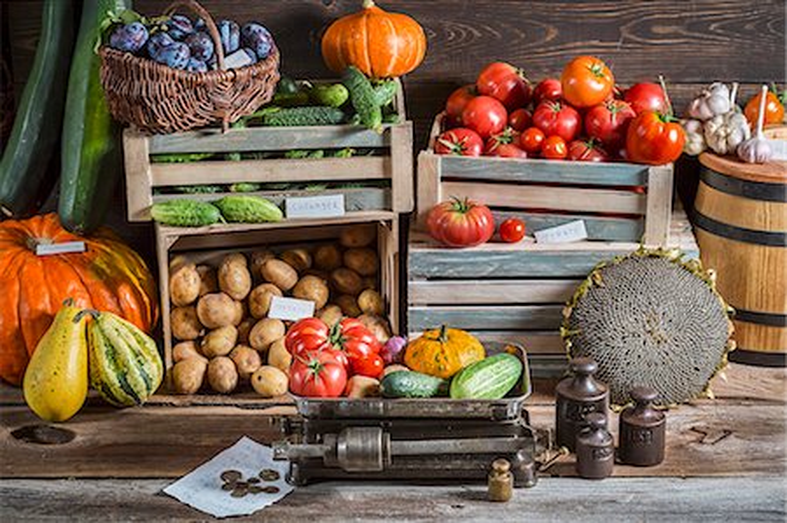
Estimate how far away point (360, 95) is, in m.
3.24
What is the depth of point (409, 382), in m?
2.81
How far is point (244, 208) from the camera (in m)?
3.25
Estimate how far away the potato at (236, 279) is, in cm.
341.6
